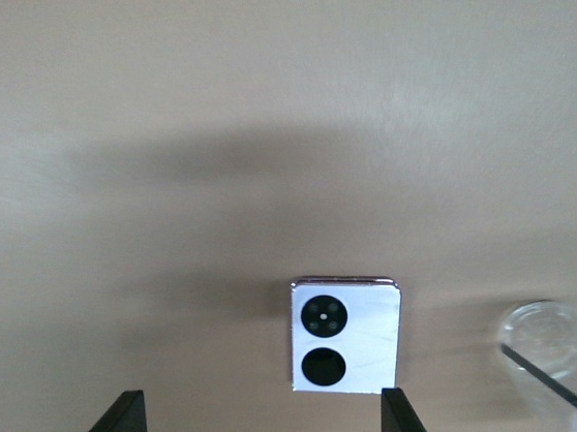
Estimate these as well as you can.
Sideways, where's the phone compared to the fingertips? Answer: 51 mm right.
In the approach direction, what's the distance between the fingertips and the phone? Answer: Approx. 116 mm.
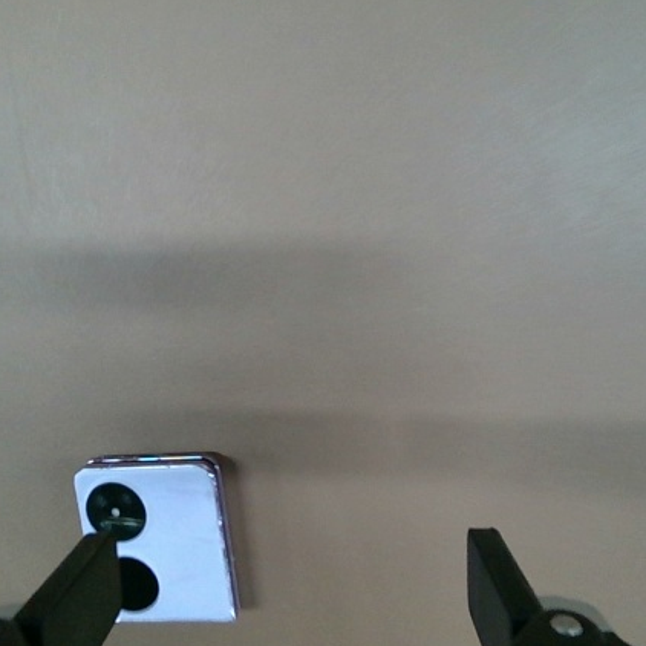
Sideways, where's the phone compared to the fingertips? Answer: 71 mm left.
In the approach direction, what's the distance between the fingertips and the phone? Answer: Approx. 118 mm.
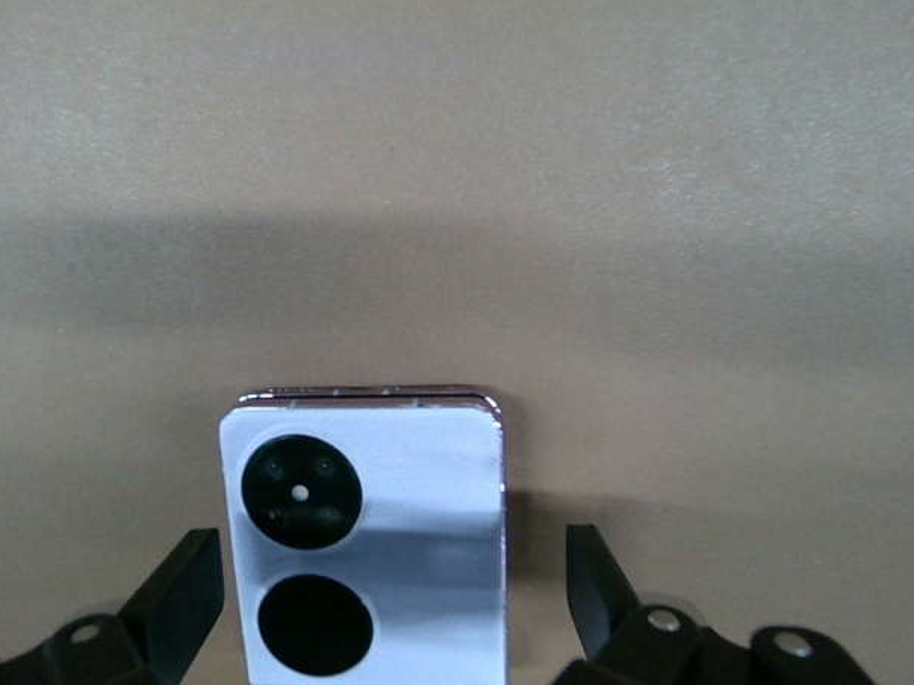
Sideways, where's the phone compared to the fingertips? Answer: 7 mm left.
